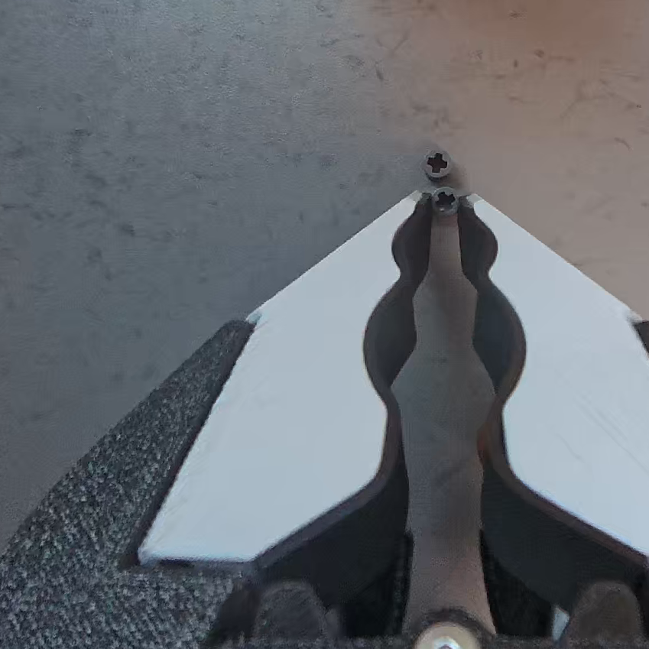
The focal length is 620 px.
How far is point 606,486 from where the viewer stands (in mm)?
67

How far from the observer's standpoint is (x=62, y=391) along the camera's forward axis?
0.17 metres

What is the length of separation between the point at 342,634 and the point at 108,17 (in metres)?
0.17

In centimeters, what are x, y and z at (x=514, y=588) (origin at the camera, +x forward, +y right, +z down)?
(15.0, 4.7, 6.3)

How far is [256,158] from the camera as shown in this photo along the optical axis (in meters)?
0.16

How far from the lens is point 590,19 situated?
13.9cm

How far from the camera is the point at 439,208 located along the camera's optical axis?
149mm

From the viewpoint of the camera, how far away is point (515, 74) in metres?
0.14

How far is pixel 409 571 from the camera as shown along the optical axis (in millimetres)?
155

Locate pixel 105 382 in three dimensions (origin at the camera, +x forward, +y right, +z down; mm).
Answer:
(172, -52, 13)

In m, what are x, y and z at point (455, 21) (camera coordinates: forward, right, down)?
(0.148, 0.034, -0.078)

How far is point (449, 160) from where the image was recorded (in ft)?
0.48

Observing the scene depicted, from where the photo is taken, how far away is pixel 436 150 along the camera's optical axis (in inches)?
5.91
